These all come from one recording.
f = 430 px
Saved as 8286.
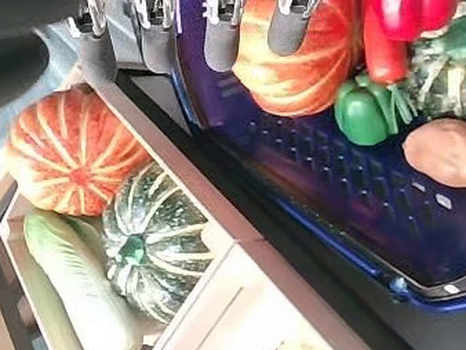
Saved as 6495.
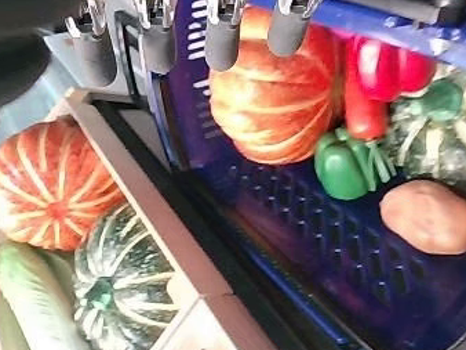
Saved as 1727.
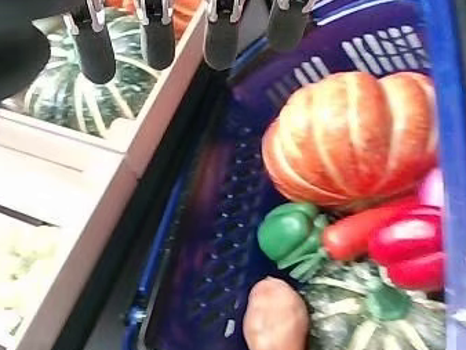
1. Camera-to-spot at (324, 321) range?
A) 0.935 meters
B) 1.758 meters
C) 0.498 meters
C) 0.498 meters
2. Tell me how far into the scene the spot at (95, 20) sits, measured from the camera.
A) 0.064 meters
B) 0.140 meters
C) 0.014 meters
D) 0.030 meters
B) 0.140 meters
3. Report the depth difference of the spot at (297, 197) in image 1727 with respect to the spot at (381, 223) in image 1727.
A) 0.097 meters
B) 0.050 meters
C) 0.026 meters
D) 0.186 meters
A) 0.097 meters
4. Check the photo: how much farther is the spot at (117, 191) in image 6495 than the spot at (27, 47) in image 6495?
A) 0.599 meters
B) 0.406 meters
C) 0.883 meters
A) 0.599 meters
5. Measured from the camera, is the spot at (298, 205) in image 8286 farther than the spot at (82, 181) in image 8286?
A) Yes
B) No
B) No
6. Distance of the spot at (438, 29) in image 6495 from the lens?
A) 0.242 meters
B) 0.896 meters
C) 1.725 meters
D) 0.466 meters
A) 0.242 meters
